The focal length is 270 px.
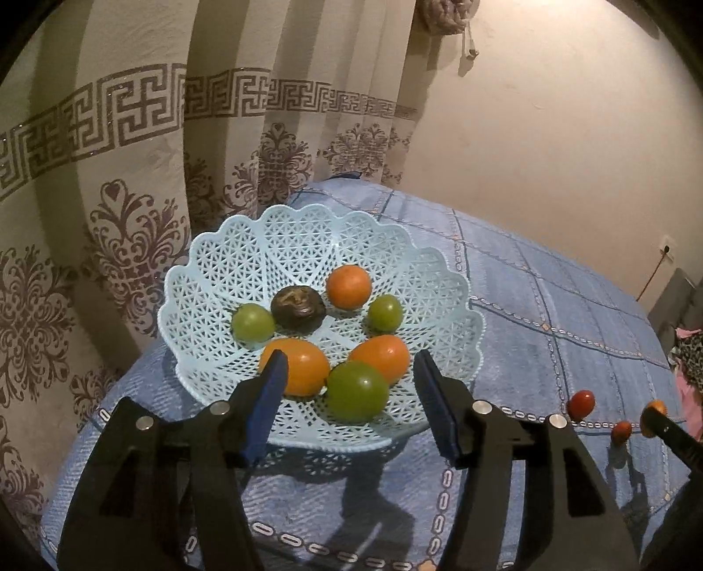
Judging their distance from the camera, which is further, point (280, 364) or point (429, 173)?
point (429, 173)

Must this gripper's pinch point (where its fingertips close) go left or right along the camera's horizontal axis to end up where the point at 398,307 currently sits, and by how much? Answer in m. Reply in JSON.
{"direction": "right", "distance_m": 0.039}

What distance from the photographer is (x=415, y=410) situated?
0.138 meters

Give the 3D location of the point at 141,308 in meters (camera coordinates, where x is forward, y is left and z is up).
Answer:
(0.172, 0.168, -0.017)

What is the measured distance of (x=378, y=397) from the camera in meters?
0.136

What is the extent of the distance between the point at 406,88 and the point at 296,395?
109.0 centimetres

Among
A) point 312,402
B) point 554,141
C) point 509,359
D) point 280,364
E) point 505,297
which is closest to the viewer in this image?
point 280,364

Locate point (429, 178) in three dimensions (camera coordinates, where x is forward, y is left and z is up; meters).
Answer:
(1.043, -0.338, 0.467)

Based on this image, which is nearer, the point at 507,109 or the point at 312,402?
the point at 312,402

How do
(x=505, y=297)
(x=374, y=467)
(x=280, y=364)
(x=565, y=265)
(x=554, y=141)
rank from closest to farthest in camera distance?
(x=280, y=364), (x=374, y=467), (x=505, y=297), (x=565, y=265), (x=554, y=141)

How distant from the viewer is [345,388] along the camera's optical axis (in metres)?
0.135

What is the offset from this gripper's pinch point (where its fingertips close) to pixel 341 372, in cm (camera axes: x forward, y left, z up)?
(1.0, 0.4, -1.0)

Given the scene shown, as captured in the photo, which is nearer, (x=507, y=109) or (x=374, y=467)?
(x=374, y=467)

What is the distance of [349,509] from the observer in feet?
0.375

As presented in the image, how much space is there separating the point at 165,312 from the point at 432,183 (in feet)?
3.702

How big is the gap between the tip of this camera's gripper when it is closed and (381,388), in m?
0.027

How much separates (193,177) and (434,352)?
0.297 m

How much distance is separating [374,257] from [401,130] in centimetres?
91.3

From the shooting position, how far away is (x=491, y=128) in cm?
83.4

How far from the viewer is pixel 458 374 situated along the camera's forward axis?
0.474 feet

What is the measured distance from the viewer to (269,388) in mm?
87

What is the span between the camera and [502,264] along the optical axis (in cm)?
35.2

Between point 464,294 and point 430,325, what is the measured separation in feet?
0.117

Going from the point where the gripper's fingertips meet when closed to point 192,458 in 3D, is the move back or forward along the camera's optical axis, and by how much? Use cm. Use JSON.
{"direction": "back", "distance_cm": 8.1}

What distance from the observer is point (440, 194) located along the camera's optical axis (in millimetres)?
1067

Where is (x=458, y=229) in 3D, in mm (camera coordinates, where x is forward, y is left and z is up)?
(402, -175, 94)

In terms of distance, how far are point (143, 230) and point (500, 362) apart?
0.311 m
